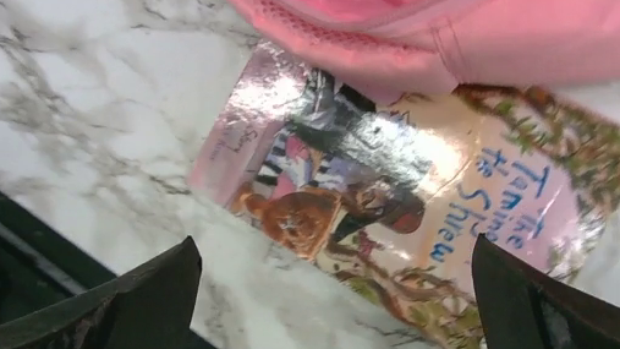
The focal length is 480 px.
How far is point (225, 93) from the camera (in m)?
0.277
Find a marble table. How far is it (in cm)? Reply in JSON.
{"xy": [59, 80], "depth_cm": 31.2}
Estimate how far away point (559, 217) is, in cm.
22.0
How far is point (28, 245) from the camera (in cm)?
32.3
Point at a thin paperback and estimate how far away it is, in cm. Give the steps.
Position in the image: (449, 203)
Edge pixels: (246, 66), (582, 265)
Span in pixels = √((582 − 246)² + (265 − 66)²) = 391 px
True span ≈ 19.7 cm
Depth = focal length × true span / span in pixels = 480 × 19.7 / 391 = 24.2 cm
